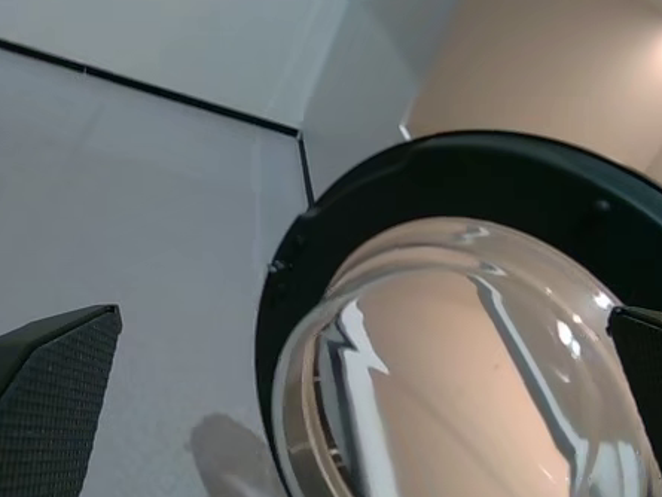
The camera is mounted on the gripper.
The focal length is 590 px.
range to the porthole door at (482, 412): 35 centimetres
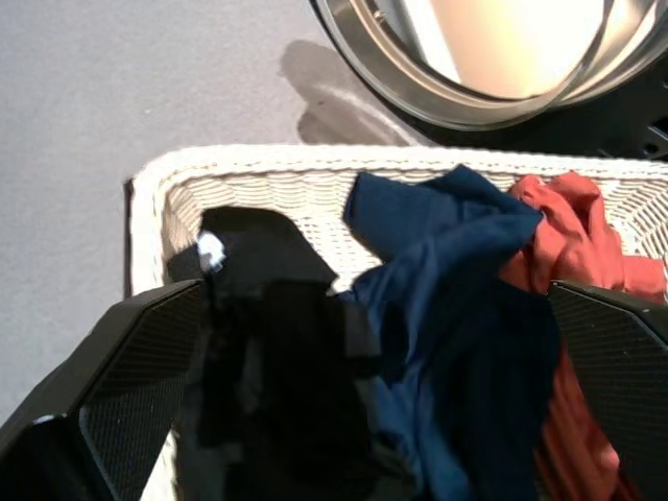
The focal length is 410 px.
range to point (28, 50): 65 centimetres
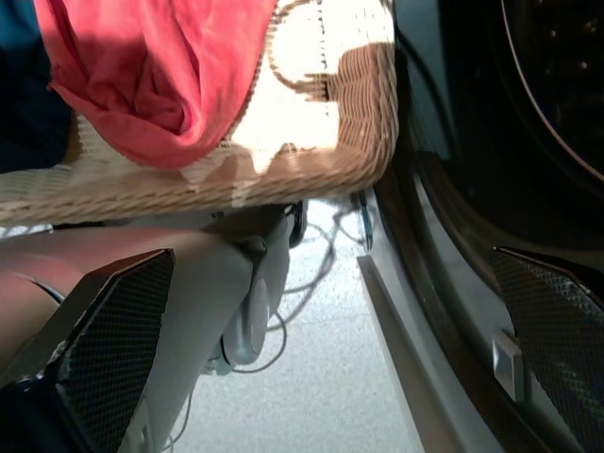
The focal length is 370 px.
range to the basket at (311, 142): 24 centimetres
